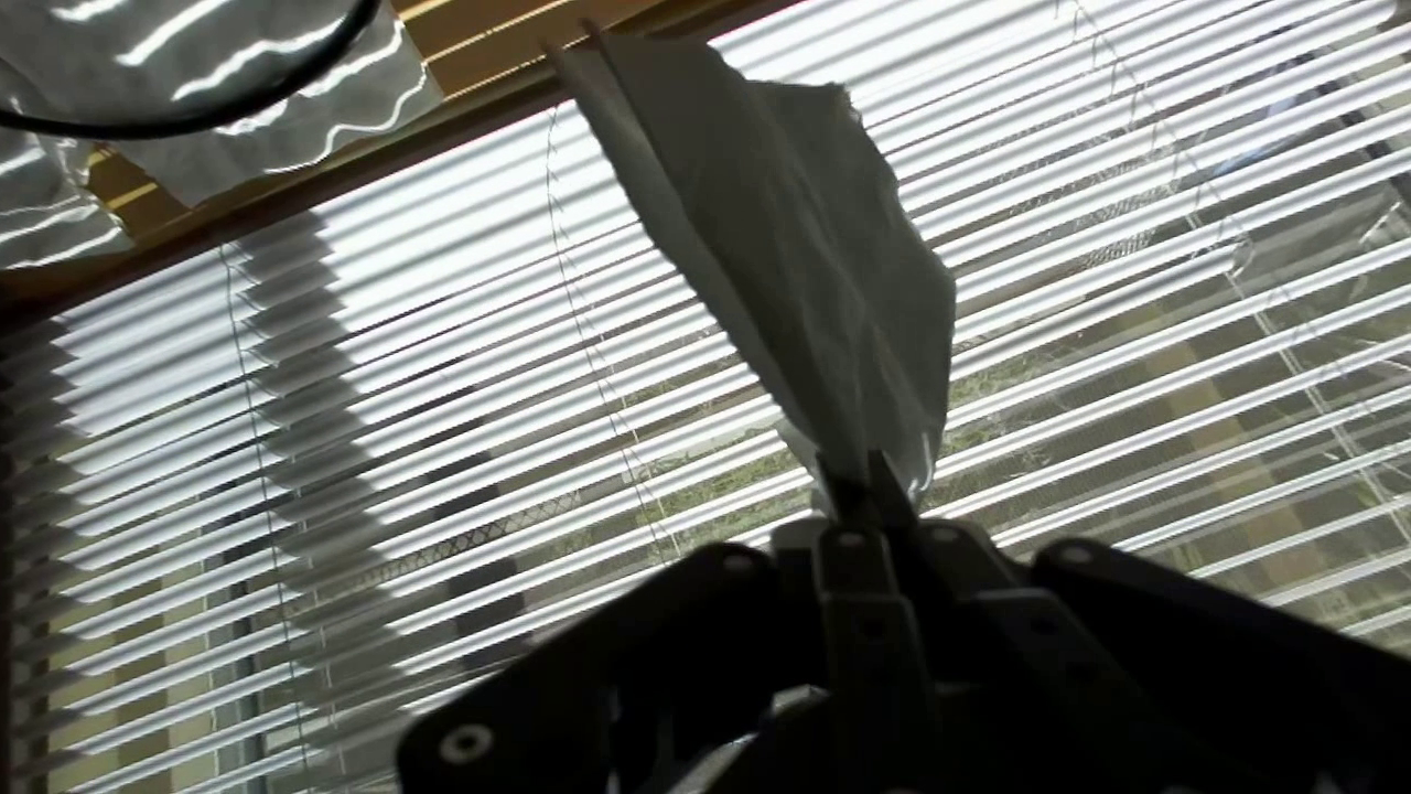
(1) How much length does the tissue at (811, 244) have? Answer in a sentence.
Solution: I'd guess 9.9 centimetres.
(2) The tissue at (811, 244) — depth? Tell me briefly.
Solution: Roughly 15.5 centimetres from the viewpoint.
